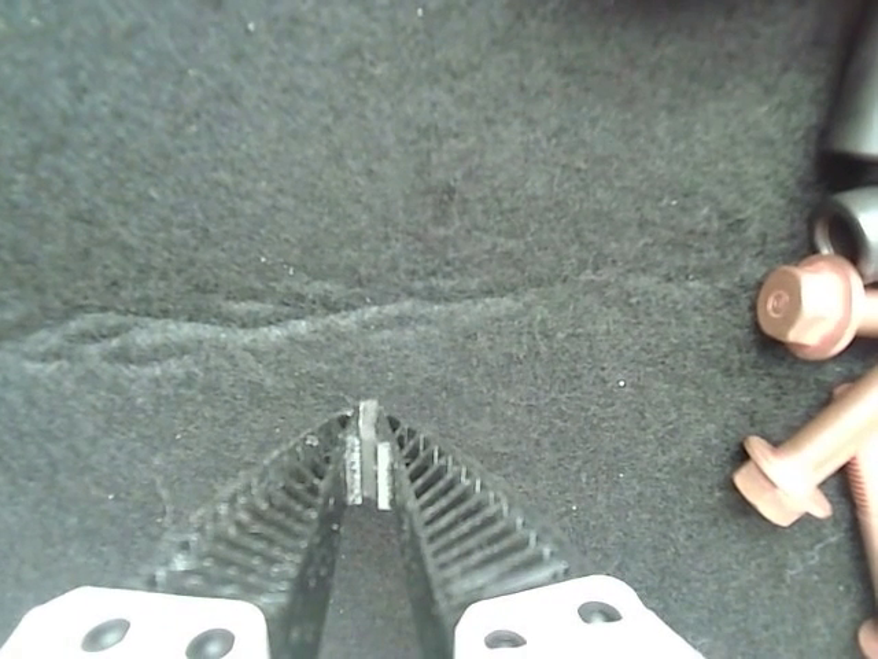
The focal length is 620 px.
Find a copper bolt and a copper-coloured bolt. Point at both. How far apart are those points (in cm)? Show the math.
Copper bolt: at (815, 305), depth: about 11.3 cm
Copper-coloured bolt: at (782, 477), depth: about 12.2 cm
Offset in the image plane: about 3.3 cm
Depth offset = 12.2 - 11.3 = 0.9 cm
Distance = sqrt(offset in the image plane^2 + depth offset^2) = sqrt(3.3^2 + 0.9^2) = 3.4 cm
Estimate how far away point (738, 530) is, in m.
0.142
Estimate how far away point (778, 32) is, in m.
0.113
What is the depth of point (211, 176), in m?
0.131
